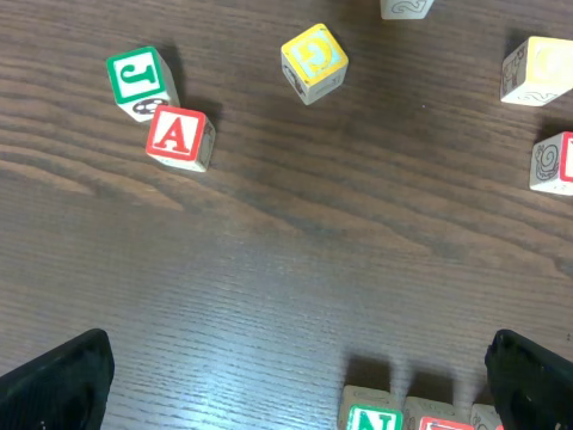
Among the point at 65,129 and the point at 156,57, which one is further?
the point at 65,129

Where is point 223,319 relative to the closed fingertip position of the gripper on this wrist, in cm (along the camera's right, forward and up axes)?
(-4.1, 15.1, -3.2)

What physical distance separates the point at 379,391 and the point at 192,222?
6.18 inches

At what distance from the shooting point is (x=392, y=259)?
24.6 centimetres

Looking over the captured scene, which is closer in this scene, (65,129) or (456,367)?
(456,367)

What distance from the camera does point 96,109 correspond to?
0.852 ft

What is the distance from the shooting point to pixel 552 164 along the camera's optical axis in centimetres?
22.5

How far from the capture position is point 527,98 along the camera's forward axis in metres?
0.242

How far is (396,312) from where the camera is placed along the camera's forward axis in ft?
0.797

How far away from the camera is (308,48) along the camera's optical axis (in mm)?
228

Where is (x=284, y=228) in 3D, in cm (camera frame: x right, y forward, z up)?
(-0.1, 24.9, -0.9)

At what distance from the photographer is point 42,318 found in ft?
0.819

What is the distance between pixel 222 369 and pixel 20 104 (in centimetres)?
22.0

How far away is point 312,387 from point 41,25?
300 mm

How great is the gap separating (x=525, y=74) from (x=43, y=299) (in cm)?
32.9

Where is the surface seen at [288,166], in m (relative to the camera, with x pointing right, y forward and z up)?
(0.001, 0.252, 0.031)

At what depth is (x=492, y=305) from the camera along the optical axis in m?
0.241

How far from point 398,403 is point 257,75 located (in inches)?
9.00

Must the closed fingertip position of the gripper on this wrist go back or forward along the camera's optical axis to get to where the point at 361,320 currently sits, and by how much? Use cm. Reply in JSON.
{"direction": "forward", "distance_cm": 14.8}

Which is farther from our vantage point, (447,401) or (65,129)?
(65,129)

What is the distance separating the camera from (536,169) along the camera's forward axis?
0.241 meters

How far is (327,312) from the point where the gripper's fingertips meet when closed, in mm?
154

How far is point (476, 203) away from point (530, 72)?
0.083 m

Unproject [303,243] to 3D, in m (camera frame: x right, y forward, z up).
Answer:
(0.011, 0.248, -0.018)

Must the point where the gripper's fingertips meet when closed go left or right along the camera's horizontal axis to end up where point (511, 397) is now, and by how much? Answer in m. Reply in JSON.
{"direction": "right", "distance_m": 0.046}
